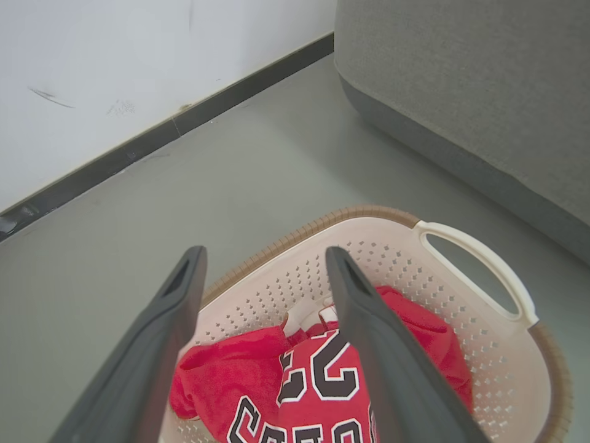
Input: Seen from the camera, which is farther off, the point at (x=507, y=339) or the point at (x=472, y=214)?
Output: My answer is the point at (x=472, y=214).
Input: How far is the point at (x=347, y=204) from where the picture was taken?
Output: Its depth is about 20.5 in.
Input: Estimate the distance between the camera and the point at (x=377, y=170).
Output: It's 21.9 in away.
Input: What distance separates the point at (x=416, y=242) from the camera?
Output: Estimated at 11.9 in.
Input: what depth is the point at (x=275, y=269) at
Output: The point at (x=275, y=269) sits about 12.0 in away.
